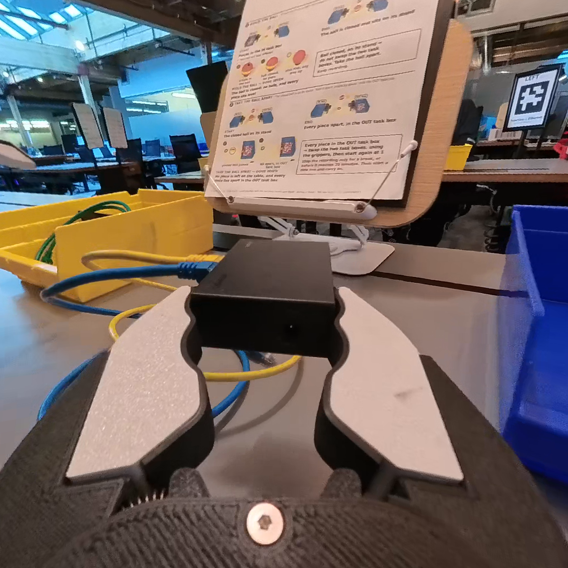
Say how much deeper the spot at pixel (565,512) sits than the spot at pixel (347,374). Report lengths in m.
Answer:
0.076 m
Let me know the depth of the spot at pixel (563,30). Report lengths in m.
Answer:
5.479 m
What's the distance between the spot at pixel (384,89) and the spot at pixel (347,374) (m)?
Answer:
0.422 m
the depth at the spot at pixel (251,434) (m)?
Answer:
0.203 m
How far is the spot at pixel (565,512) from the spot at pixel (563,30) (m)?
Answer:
7.893 m
